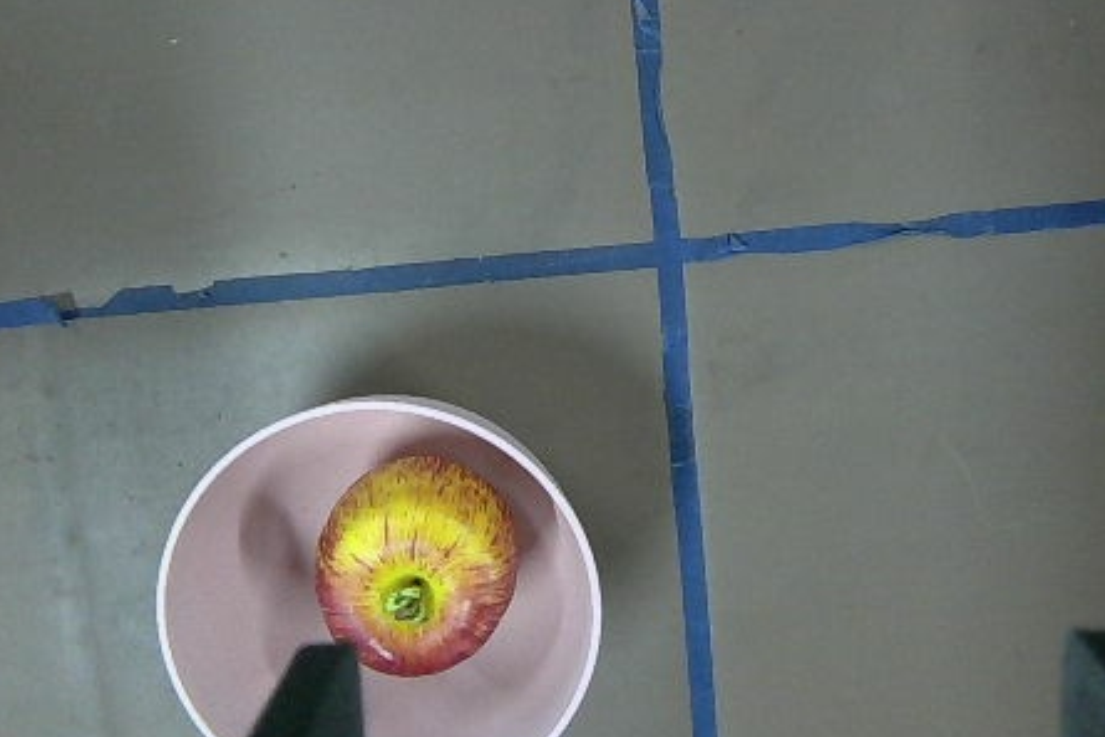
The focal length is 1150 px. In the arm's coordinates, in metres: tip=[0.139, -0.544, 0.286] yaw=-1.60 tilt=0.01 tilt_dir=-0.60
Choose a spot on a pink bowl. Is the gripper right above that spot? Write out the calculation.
Pink bowl: pixel (450, 733)
Going straight down, the gripper lands at: (648, 337)
Gap right in the image ≈ -0.077 m
Gap up in the image ≈ -0.146 m
Image right, in the arm's axes = (cos(yaw), sin(yaw)) = (cos(-1.60), sin(-1.60)) = (-0.029, -1.000)
Image up, in the arm's axes = (-sin(yaw), cos(yaw)) = (1.000, -0.029)
Move = gap right * image right + gap up * image up = -0.077 * (-0.029, -1.000) + (-0.146) * (1.000, -0.029) = (-0.144, 0.081) m
Target = tip + move = (0.139, -0.544) + (-0.144, 0.081) = (-0.005, -0.463) m
Length of the move = sqrt((-0.144)^2 + 0.081^2) = 0.165 m
Lined up (within 0.02 m)? 0.165 >= 0.02, so no
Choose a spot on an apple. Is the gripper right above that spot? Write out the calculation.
Apple: pixel (418, 559)
Going straight down, the gripper lands at: (648, 337)
Gap right in the image ≈ -0.079 m
Gap up in the image ≈ -0.064 m
Image right, in the arm's axes = (cos(yaw), sin(yaw)) = (cos(-1.60), sin(-1.60)) = (-0.029, -1.000)
Image up, in the arm's axes = (-sin(yaw), cos(yaw)) = (1.000, -0.029)
Move = gap right * image right + gap up * image up = -0.079 * (-0.029, -1.000) + (-0.064) * (1.000, -0.029) = (-0.062, 0.081) m
Target = tip + move = (0.139, -0.544) + (-0.062, 0.081) = (0.077, -0.463) m
Length of the move = sqrt((-0.062)^2 + 0.081^2) = 0.102 m
Lined up (within 0.02 m)? 0.102 >= 0.02, so no
